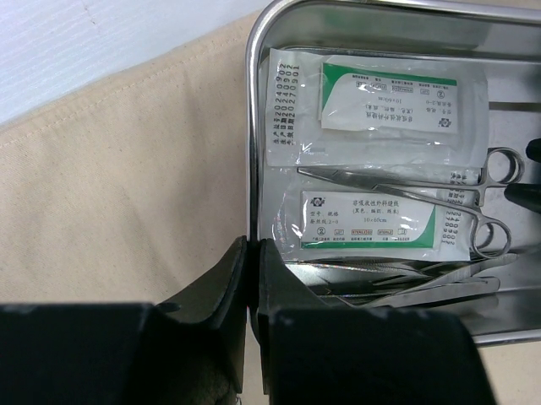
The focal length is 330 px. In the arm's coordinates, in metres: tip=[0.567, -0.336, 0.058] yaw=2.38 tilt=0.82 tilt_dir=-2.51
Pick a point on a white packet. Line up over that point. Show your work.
White packet: pixel (305, 135)
Spot straight below the gripper: (250, 234)
Offset right in the image ≈ 0.027 m
Offset up in the image ≈ 0.052 m
Image right, in the arm's axes = (cos(yaw), sin(yaw)) = (cos(2.38), sin(2.38)) = (-0.724, 0.690)
Image up, in the arm's axes = (-sin(yaw), cos(yaw)) = (-0.690, -0.724)
Move = offset right × image right + offset up × image up = 0.027 × (-0.724, 0.690) + 0.052 × (-0.690, -0.724) = (-0.055, -0.019) m
New position = tip + move = (0.567, -0.336) + (-0.055, -0.019) = (0.512, -0.355) m
Length of the move = √((-0.055)² + (-0.019)²) = 0.058 m
Lined up before moving (within 0.02 m)? 0.058 ≥ 0.02, so no
